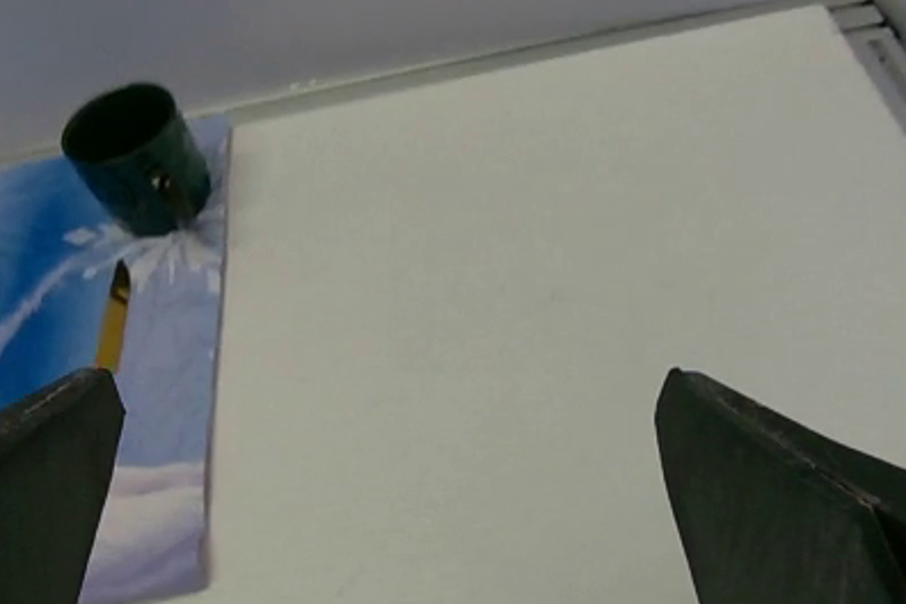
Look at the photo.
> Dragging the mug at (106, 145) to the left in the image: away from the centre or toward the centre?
Away from the centre
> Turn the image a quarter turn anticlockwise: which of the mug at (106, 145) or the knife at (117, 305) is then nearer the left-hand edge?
The mug
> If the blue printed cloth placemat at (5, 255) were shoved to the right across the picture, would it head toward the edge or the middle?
The middle
